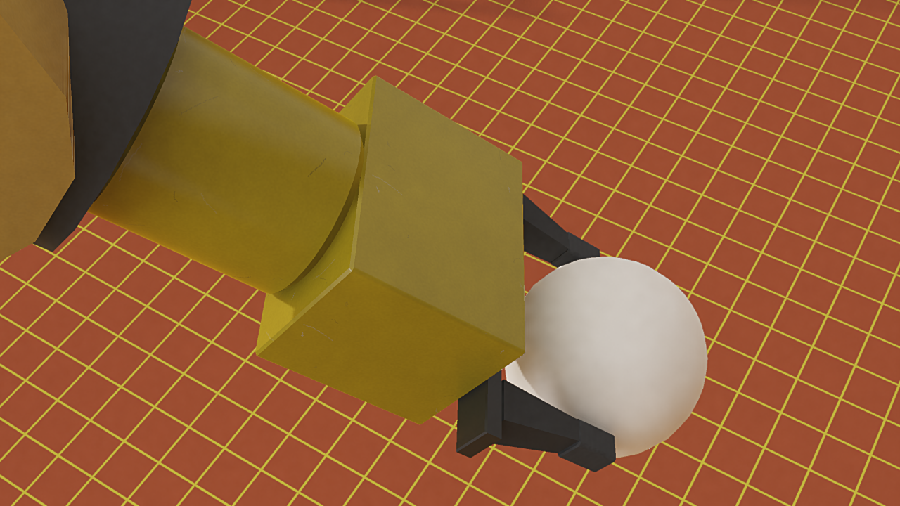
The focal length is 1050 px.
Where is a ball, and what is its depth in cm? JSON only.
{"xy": [613, 350], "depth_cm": 31.9}
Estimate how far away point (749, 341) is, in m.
0.601
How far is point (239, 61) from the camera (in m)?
0.276
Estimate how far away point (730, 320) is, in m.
0.610
